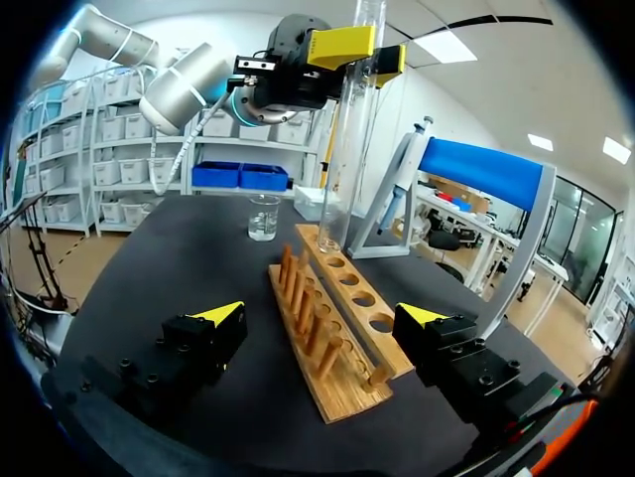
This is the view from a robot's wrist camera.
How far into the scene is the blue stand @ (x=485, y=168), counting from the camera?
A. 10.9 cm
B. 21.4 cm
B
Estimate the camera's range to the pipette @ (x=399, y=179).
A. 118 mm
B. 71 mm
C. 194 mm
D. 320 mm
D
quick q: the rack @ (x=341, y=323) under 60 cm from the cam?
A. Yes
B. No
A
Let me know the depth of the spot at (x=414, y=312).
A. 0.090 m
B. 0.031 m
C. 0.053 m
A
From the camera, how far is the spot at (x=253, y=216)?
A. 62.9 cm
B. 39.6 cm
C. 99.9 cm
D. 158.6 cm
B
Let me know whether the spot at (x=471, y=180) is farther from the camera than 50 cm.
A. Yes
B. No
B
